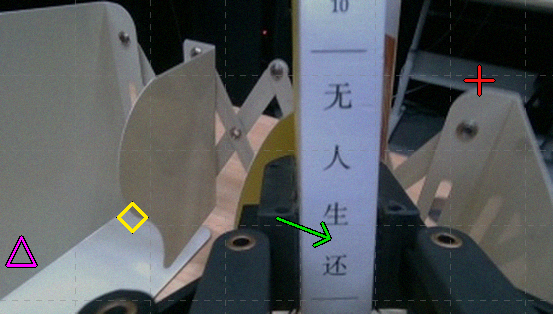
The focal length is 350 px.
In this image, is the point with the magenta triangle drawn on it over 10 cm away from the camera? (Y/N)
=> Y
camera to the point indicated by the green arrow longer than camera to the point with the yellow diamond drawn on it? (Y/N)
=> N
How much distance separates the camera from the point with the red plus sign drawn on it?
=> 165.7 cm
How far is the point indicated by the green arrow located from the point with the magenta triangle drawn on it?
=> 25.5 cm
